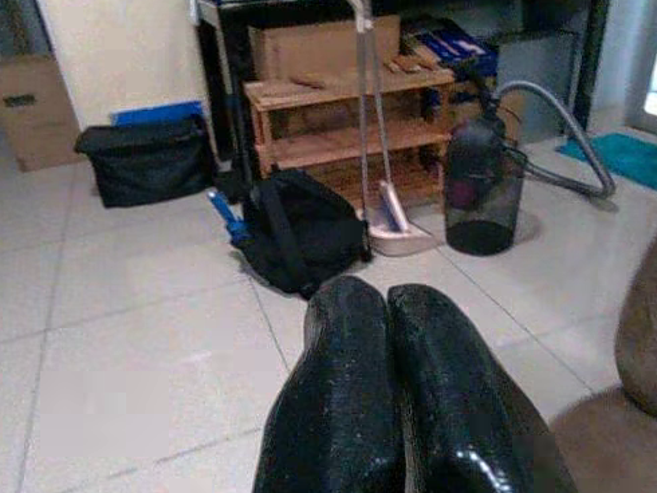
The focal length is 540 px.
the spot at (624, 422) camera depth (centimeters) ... 53.4
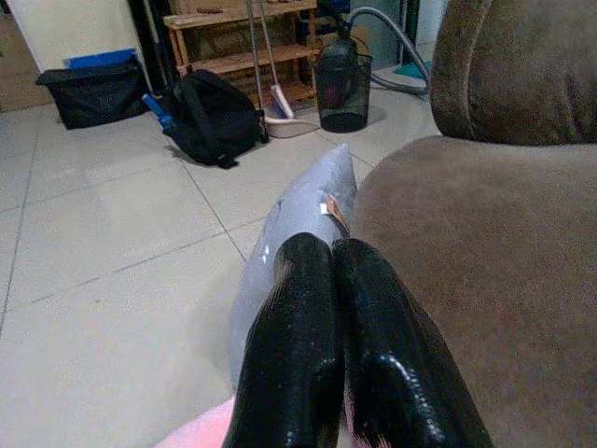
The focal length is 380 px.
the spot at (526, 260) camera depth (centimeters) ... 26.2
